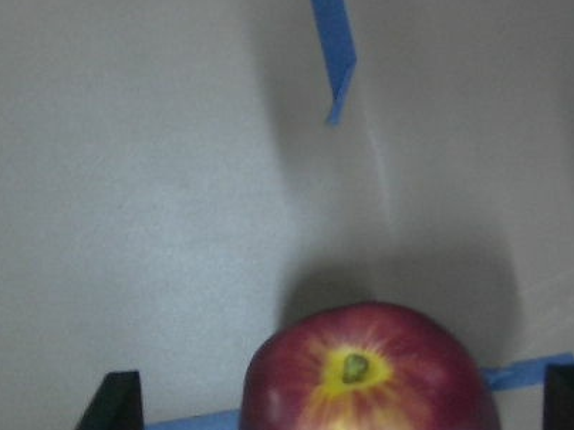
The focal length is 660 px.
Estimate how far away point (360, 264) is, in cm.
22.1
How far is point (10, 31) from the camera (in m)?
0.214
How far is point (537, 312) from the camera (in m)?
0.219
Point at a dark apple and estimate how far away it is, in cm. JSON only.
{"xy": [364, 393], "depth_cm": 18.0}
